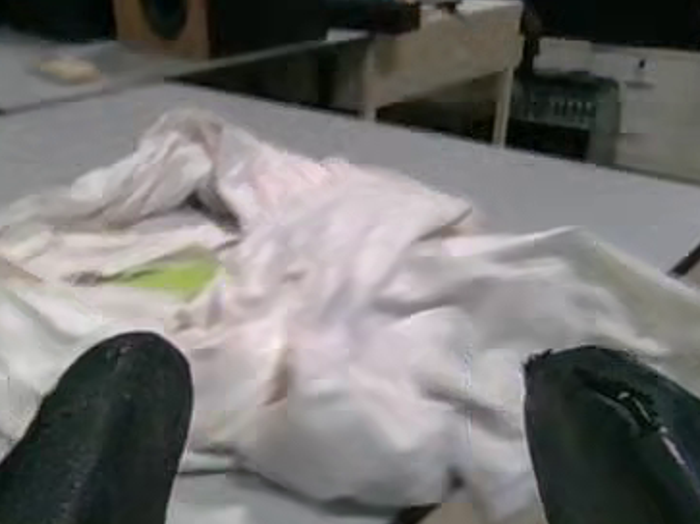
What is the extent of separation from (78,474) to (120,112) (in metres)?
0.852

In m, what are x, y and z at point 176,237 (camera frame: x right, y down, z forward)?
(-0.113, -0.015, 0.501)

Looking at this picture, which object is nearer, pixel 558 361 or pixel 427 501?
pixel 558 361

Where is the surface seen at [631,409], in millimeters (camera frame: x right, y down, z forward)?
(27, 15, 78)

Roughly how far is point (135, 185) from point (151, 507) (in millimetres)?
474

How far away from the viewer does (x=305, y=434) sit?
277 millimetres

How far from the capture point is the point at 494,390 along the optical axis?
0.321 metres

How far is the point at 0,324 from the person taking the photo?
38.3 cm

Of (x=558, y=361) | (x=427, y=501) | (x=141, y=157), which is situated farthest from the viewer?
(x=141, y=157)

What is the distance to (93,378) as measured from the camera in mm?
82

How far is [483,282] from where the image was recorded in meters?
0.363

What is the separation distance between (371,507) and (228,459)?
0.058 metres

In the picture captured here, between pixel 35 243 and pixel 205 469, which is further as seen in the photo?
pixel 35 243

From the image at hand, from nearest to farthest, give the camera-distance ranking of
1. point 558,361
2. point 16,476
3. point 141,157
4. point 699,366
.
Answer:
point 16,476
point 558,361
point 699,366
point 141,157

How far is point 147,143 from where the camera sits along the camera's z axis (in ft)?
1.825

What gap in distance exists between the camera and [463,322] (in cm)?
35.0

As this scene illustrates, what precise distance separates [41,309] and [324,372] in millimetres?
181

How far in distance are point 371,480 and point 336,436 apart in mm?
20

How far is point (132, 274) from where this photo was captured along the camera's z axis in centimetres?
44.7

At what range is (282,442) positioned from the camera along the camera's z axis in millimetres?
280

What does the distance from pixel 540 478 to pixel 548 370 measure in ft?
0.044

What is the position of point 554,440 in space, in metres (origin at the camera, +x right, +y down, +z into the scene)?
(0.023, 0.021, 0.090)
